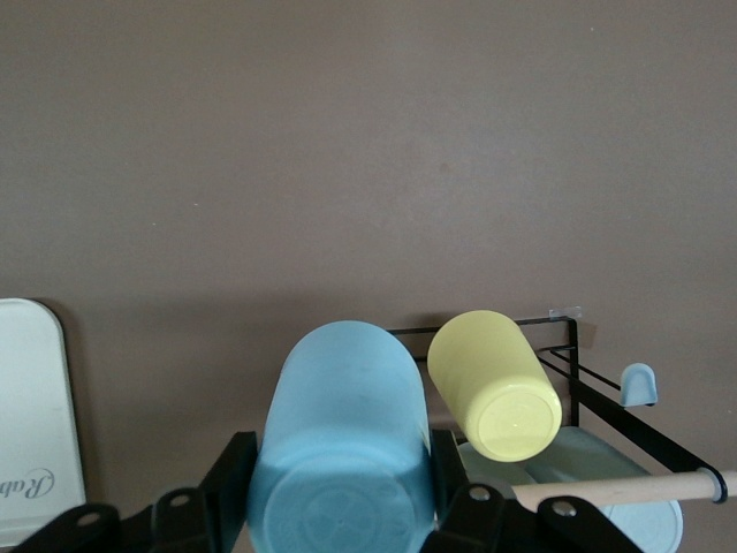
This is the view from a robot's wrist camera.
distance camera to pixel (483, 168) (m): 0.397
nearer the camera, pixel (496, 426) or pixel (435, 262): pixel (496, 426)
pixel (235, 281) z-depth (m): 0.396
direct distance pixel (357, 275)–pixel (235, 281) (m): 0.108
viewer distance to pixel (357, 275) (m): 0.401
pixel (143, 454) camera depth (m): 0.407
